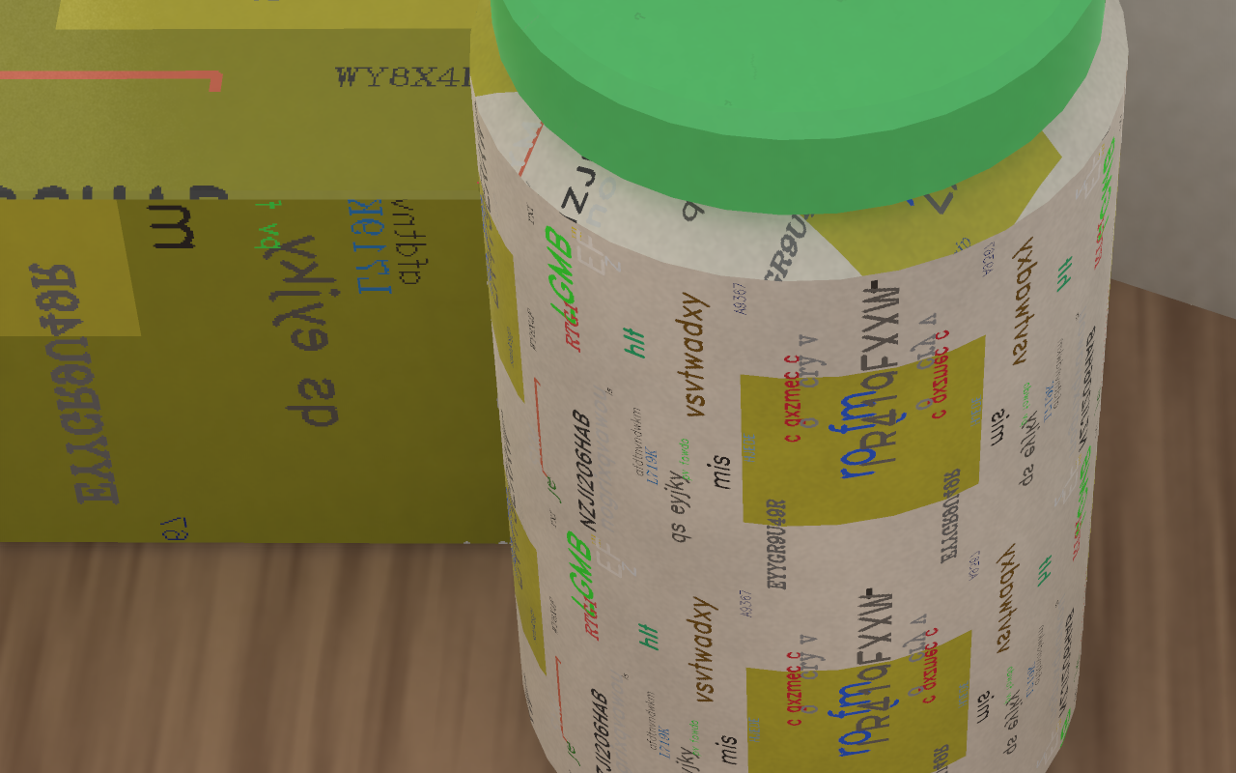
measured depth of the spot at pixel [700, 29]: 42.4cm.
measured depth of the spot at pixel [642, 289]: 43.5cm.
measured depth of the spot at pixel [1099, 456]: 56.3cm.
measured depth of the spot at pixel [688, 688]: 48.4cm.
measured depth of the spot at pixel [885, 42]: 42.2cm.
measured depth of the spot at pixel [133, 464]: 54.5cm.
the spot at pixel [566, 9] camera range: 42.7cm.
